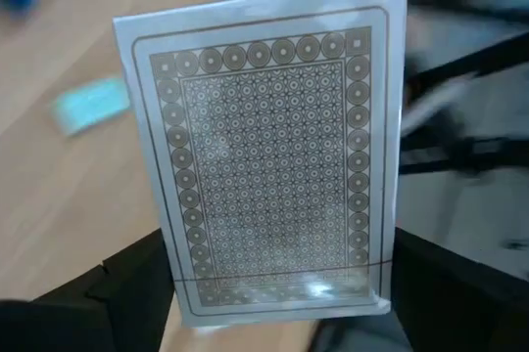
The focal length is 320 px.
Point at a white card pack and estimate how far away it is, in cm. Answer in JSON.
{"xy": [264, 167], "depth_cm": 8.4}
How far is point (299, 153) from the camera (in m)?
0.083
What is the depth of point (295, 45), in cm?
7.5
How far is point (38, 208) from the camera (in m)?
0.272
